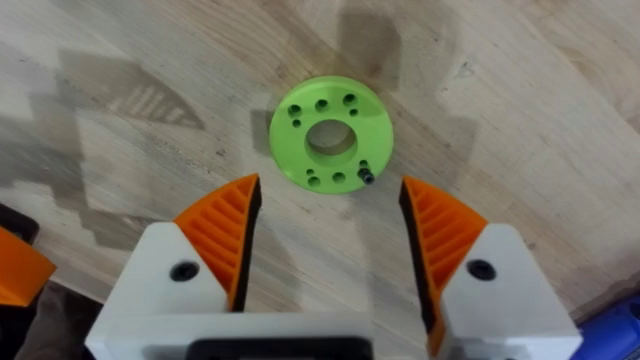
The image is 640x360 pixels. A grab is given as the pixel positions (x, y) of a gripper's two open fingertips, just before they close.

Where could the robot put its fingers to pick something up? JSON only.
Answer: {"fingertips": [[322, 64], [325, 131]]}

